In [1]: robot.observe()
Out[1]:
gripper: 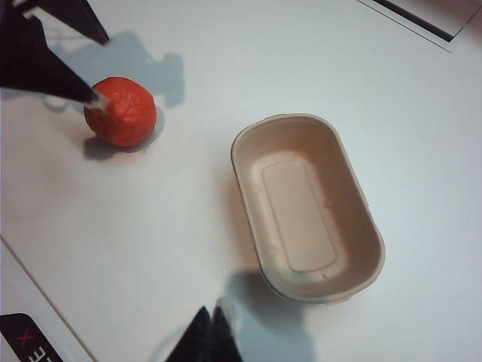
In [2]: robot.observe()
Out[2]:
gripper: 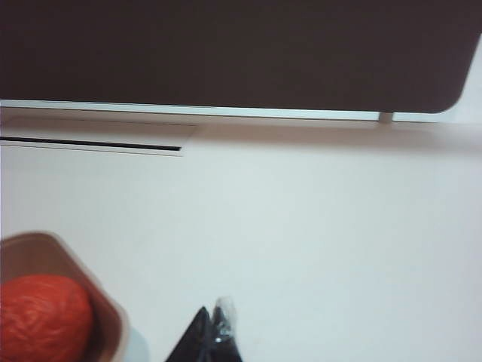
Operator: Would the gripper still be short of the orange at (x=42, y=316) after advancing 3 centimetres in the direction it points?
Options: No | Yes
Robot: Yes
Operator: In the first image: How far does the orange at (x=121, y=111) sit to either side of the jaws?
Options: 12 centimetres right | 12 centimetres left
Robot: 12 centimetres left
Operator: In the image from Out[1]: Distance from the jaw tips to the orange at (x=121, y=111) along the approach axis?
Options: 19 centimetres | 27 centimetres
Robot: 27 centimetres
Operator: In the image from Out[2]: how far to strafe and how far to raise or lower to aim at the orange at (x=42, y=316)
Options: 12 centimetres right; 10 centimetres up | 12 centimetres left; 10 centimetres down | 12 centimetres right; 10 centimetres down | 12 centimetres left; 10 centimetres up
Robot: 12 centimetres left; 10 centimetres down
